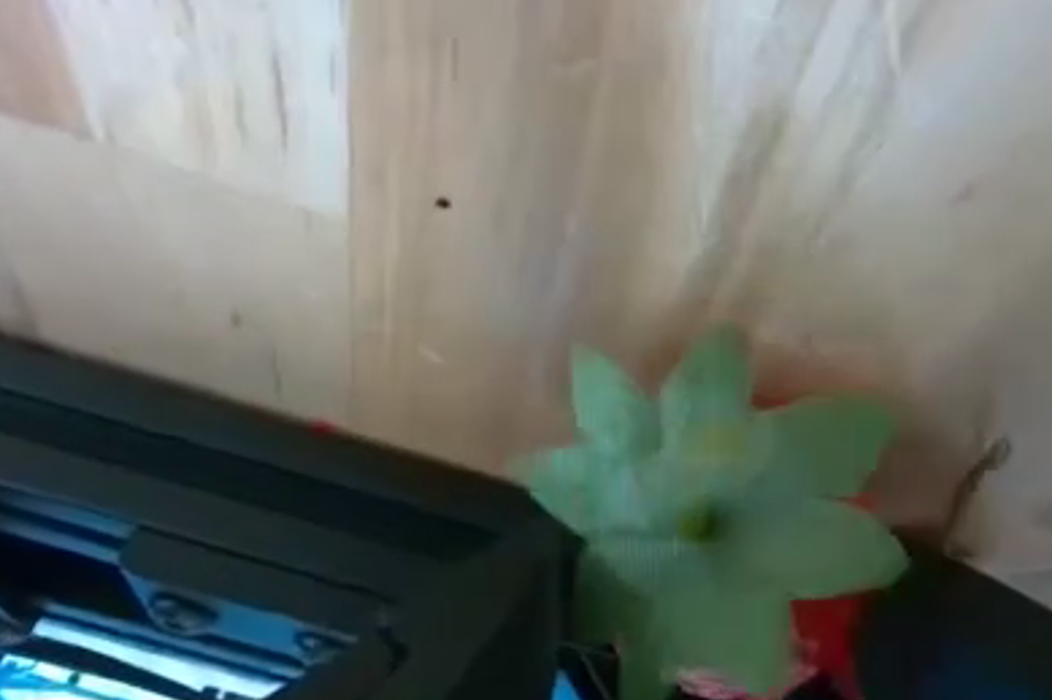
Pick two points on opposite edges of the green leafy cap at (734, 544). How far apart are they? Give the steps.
Real span: about 3.7 cm
Endpoints: (682, 355), (777, 699)
Span in the image = sqrt((777 - 682)^2 + (699 - 355)^2) = 357 px
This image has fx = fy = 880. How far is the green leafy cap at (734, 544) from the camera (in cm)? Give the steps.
Distance from the camera = focal length * real span / span in the image = 880 * 3.7 / 357 = 9.1 cm
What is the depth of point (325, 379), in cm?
11.5
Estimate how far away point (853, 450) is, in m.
0.092
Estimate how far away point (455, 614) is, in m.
0.077
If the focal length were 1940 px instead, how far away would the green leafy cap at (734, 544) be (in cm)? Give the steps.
Distance from the camera = focal length * real span / span in the image = 1940 * 3.7 / 357 = 20.1 cm
